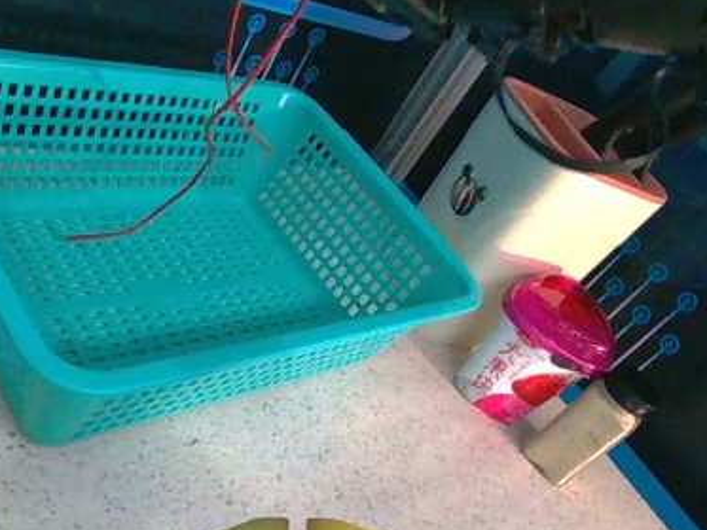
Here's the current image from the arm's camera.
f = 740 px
Let me know the depth of pixel 160,498. In cm, please. Roughly is fine. Number only.
40
Tell me the distance from the camera to pixel 294,114. In cm, please. Roughly is fine. Number only.
63
How far does pixel 344,8 lie from the point of view of this shot? In cm, please. Roughly is fine. Number only.
70
Measure the straight-line distance from pixel 662,250 to pixel 323,392. In cm, please. Roughly is fine. Number only.
36
whats closer to the camera pixel 662,250 or pixel 323,392
pixel 323,392
How far back from the lens is pixel 42,207? In cm, please. Roughly is fine. Number only.
52
